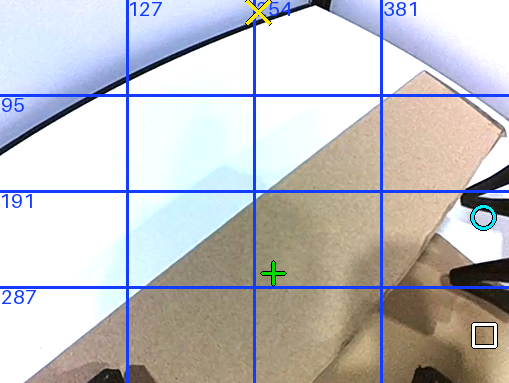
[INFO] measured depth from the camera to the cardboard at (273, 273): 12 centimetres
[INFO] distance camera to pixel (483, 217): 35 centimetres
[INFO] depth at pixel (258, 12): 59 centimetres
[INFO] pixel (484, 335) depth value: 27 centimetres
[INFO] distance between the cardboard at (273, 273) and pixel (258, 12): 58 centimetres
